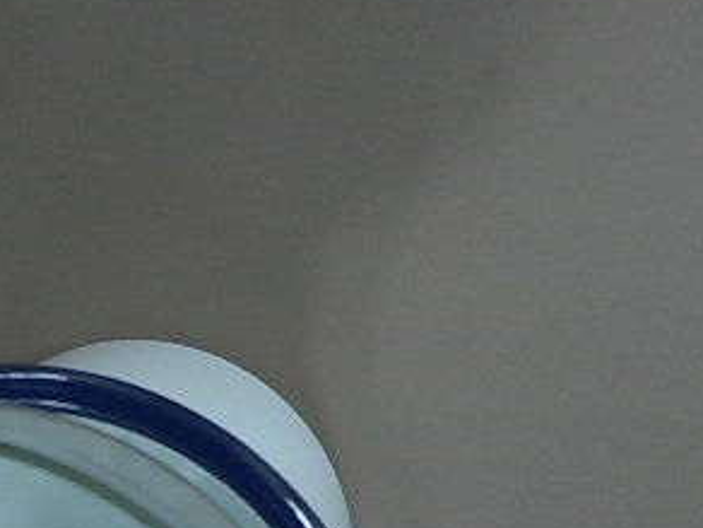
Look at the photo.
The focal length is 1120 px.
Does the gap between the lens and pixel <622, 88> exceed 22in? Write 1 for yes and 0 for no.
0
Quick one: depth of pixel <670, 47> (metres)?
0.256
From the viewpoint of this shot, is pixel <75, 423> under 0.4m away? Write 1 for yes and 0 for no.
1
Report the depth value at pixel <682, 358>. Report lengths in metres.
0.258
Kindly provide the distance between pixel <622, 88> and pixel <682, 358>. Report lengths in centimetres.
6.2
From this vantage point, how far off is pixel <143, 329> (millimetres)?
258
